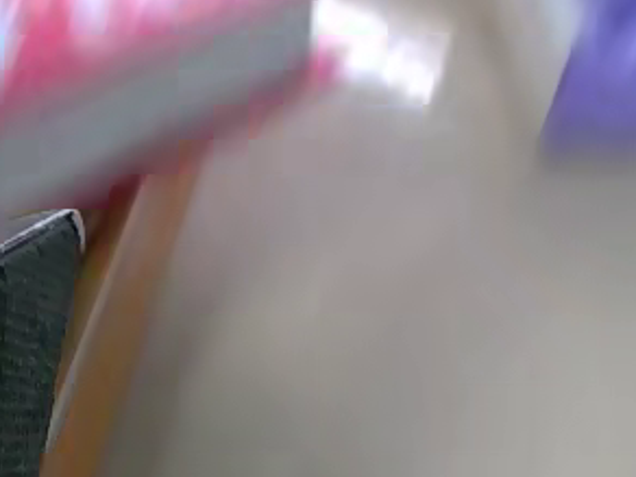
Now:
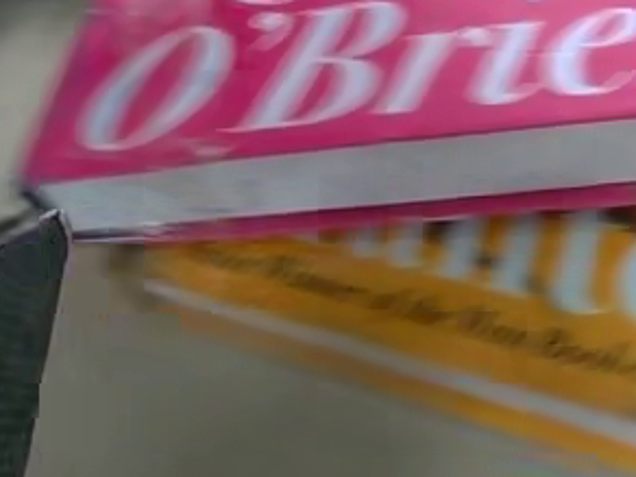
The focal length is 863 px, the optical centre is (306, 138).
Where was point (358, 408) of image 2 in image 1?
out of view
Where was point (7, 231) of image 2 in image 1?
on the gripper
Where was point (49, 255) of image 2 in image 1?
on the gripper
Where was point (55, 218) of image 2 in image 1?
on the gripper
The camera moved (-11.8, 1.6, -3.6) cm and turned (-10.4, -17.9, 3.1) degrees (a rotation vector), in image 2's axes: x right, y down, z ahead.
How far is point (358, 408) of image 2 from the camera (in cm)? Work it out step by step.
Same point in image 1: out of view, so can't triangulate
Estimated depth ≈ 18.8 cm
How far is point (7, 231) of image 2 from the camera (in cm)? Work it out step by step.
Same point in image 1: it moves with the camera, so can't triangulate
Estimated depth ≈ 8.4 cm
